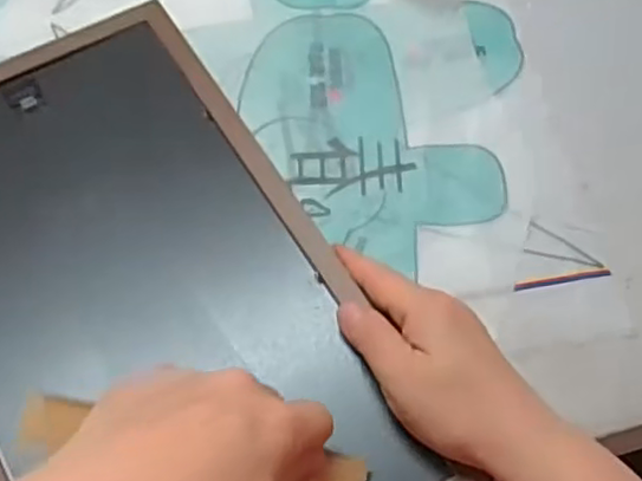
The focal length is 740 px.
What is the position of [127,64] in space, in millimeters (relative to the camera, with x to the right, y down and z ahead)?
(-111, -100, 459)

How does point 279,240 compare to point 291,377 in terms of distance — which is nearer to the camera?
point 291,377

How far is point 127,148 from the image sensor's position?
430 mm

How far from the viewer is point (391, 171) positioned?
1.541 feet

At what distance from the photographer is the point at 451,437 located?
0.315 metres

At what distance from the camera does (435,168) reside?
0.470 metres

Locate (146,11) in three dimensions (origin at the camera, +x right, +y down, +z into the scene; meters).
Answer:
(-0.103, -0.135, 0.478)

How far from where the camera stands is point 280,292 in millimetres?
384

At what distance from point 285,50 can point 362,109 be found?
7.4 cm

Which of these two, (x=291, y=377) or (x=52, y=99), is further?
(x=52, y=99)

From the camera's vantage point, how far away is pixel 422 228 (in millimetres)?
447

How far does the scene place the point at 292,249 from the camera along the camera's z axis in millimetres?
394

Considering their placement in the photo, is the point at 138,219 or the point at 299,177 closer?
the point at 138,219

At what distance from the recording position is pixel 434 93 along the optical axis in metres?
0.500

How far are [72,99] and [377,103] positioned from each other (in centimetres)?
18.5

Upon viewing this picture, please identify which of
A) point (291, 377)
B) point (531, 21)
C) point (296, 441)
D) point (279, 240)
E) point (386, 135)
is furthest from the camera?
point (531, 21)

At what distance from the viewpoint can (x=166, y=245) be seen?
0.401 m

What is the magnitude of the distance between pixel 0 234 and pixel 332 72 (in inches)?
9.18

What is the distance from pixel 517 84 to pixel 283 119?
15.7cm

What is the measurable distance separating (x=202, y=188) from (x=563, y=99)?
0.815ft

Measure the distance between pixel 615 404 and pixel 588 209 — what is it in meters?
0.124

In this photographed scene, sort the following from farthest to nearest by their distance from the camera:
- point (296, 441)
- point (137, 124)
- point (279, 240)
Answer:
1. point (137, 124)
2. point (279, 240)
3. point (296, 441)

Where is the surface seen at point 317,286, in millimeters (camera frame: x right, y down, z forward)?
(-1, 24, 383)
